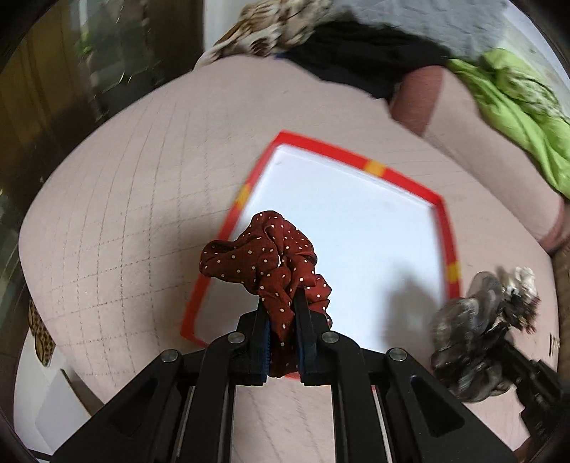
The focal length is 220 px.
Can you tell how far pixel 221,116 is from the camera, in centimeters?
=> 32.6
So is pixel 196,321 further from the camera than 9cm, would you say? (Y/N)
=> Y
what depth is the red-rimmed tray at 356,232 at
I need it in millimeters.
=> 233
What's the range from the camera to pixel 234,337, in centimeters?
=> 7.8
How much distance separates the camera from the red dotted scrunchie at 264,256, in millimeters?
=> 119
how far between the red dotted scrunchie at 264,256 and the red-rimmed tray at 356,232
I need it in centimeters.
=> 14.7
